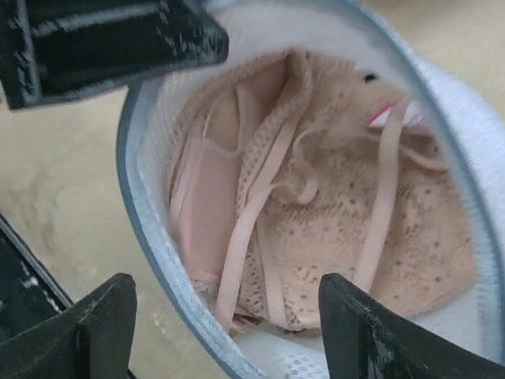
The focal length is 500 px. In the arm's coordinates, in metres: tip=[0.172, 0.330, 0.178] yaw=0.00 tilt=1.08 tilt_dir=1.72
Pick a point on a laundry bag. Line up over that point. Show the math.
Laundry bag: pixel (298, 47)
Where the gripper would land: (278, 293)
Error right in the image ≈ 0.016 m
Error up in the image ≈ 0.104 m
Image right, in the arm's axes = (cos(yaw), sin(yaw)) = (cos(0.00), sin(0.00)) = (1.000, 0.000)
Image up, in the arm's axes = (-sin(yaw), cos(yaw)) = (0.000, 1.000)
Move = error right × image right + error up × image up = 0.016 × (1.000, 0.000) + 0.104 × (0.000, 1.000) = (0.016, 0.104) m
Target = tip + move = (0.172, 0.330) + (0.016, 0.104) = (0.188, 0.434) m
Distance to move = √(0.016² + 0.104²) = 0.105 m
Lined up to begin with (within 0.02 m)? 0.105 ≥ 0.02, so no
